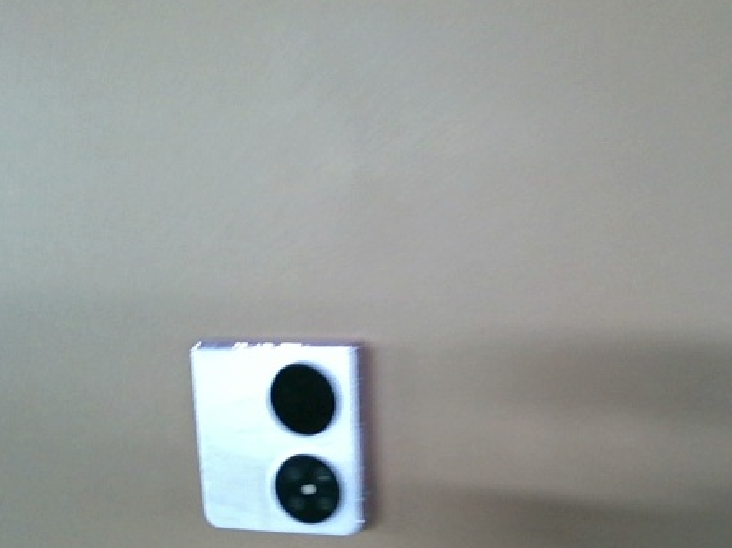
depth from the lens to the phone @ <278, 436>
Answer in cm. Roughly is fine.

Somewhere near 28 cm.

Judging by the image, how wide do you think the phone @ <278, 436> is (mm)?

My estimate is 79 mm.

